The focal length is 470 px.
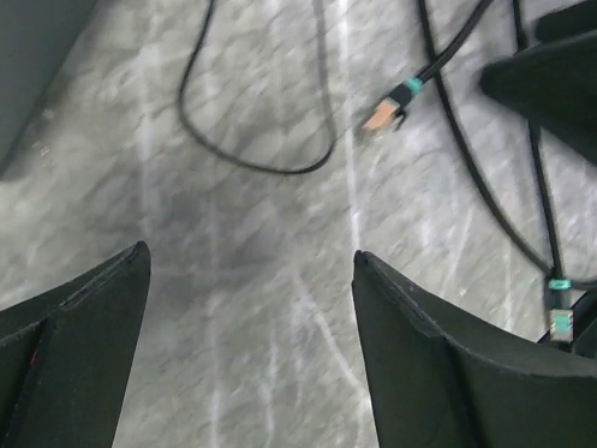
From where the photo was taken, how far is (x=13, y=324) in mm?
82

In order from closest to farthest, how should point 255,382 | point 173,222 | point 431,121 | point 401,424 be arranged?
point 401,424 < point 173,222 < point 255,382 < point 431,121

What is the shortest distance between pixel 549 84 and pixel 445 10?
0.434ft

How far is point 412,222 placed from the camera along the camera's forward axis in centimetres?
26.9

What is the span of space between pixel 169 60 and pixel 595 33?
0.153 metres

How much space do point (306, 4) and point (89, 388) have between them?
0.194 metres

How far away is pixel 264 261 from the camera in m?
0.221

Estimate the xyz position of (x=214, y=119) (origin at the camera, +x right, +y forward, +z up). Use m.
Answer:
(-0.037, 0.202, 0.046)

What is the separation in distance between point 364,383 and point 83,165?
0.180 meters

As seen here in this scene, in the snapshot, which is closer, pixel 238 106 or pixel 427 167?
pixel 238 106

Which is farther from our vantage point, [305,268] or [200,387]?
[305,268]

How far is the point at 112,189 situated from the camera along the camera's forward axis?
0.595ft

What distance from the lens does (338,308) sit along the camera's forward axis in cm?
24.5

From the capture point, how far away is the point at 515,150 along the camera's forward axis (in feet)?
1.032

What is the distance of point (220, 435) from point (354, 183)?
0.450ft

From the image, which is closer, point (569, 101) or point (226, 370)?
point (569, 101)

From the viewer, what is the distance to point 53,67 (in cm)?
14.5

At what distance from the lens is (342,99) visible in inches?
9.37

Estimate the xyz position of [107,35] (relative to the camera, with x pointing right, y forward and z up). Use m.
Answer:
(-0.075, 0.176, 0.074)

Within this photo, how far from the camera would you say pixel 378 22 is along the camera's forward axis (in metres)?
0.247

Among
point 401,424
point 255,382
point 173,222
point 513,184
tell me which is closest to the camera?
point 401,424

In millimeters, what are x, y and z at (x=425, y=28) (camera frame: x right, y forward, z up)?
(70, 257, 108)

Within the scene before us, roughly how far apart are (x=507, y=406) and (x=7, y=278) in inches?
6.65
